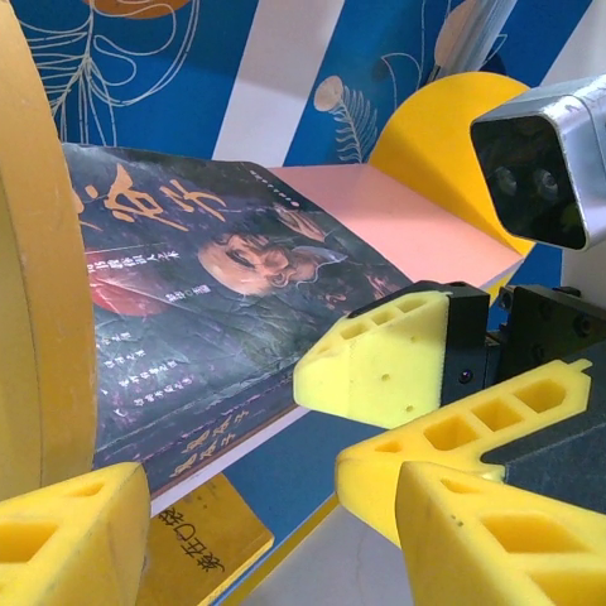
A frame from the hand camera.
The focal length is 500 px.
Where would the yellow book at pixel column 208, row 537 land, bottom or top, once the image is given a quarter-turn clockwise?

top

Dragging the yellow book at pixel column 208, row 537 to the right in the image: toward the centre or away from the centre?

toward the centre

